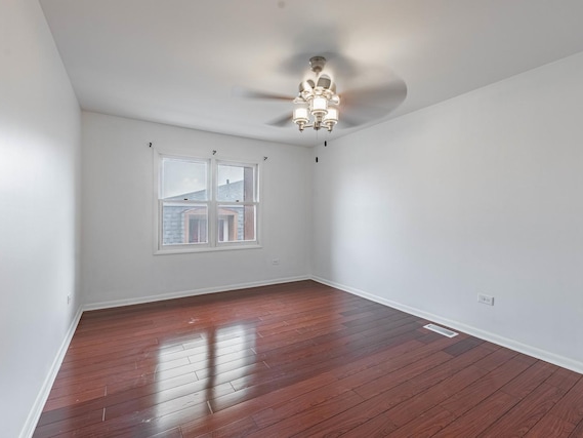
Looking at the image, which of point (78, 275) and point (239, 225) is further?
point (239, 225)

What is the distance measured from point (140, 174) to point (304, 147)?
280cm

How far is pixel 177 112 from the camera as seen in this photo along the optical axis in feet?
12.3

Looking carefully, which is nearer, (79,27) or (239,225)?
(79,27)

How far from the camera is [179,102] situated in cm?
340

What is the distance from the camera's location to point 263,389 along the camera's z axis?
2.13 metres

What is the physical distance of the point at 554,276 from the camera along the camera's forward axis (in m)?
2.46

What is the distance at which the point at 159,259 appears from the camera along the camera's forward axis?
168 inches

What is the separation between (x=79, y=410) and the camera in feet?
6.26

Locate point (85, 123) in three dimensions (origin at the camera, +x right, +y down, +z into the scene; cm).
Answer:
(-260, -120, 377)

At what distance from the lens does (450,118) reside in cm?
321

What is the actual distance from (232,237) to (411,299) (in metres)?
2.87

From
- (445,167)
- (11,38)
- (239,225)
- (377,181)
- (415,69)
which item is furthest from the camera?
(239,225)

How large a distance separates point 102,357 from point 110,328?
2.27ft

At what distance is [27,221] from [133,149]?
2.62m

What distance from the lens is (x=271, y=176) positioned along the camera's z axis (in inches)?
203

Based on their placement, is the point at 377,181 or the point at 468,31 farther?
the point at 377,181

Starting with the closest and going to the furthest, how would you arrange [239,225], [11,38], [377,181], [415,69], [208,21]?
1. [11,38]
2. [208,21]
3. [415,69]
4. [377,181]
5. [239,225]

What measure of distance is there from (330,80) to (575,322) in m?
2.79

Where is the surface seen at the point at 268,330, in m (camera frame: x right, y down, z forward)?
(-0.24, 1.20, 3.17)

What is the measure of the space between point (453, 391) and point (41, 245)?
3.01 meters

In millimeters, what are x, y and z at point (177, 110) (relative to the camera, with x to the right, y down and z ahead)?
(-1400, -1341, 3662)

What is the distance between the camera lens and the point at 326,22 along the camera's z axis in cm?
196
